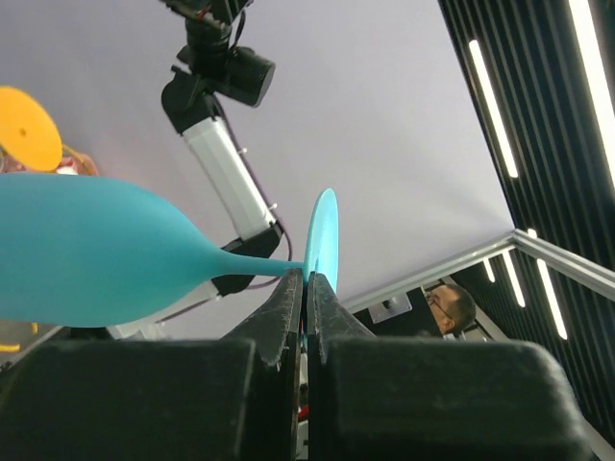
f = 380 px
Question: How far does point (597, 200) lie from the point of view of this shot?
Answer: around 2.33 m

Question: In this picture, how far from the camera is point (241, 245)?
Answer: around 0.56 m

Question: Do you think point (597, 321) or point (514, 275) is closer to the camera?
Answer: point (597, 321)

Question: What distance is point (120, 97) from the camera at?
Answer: around 0.84 m

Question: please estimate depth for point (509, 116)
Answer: around 2.87 m

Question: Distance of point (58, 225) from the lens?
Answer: around 0.13 m

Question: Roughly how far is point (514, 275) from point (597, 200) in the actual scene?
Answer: around 1.90 m

